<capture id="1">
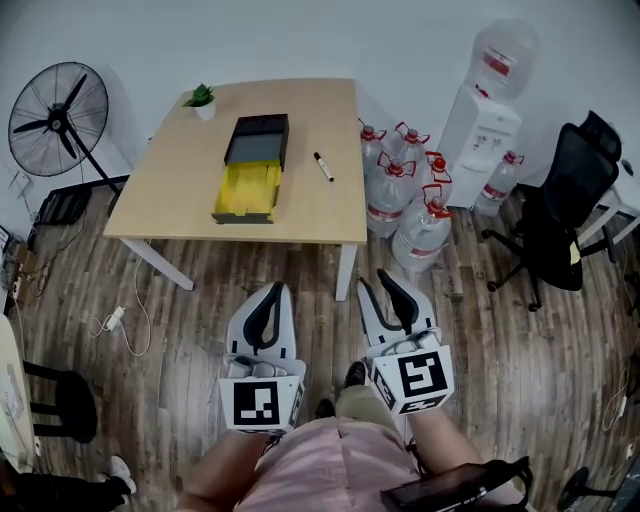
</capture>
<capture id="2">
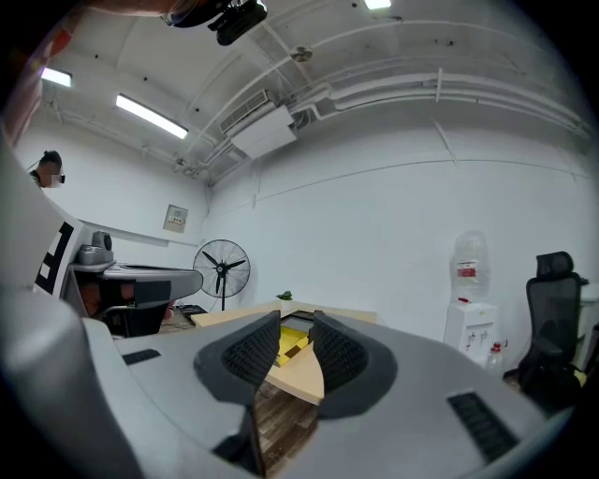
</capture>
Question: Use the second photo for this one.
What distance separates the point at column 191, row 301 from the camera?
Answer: The camera depth at the point at column 191, row 301 is 2.43 metres.

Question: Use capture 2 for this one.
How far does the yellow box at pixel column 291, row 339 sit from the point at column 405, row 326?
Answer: Measured point to point, the point at column 405, row 326 and the yellow box at pixel column 291, row 339 are 0.96 metres apart.

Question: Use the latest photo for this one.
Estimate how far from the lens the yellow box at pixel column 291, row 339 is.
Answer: The photo places the yellow box at pixel column 291, row 339 at a depth of 0.59 metres.

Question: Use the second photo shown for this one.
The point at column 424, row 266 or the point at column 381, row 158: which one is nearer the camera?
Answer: Of the point at column 424, row 266 and the point at column 381, row 158, the camera is closer to the point at column 424, row 266.

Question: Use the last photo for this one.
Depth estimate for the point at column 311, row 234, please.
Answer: The distance between the lens and the point at column 311, row 234 is 1.48 metres.

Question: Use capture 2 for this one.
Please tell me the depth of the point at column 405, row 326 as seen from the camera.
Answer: Seen from the camera, the point at column 405, row 326 lies at a depth of 0.87 metres.

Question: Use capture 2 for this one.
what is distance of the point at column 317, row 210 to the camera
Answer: The z-distance from the camera to the point at column 317, row 210 is 1.50 metres.

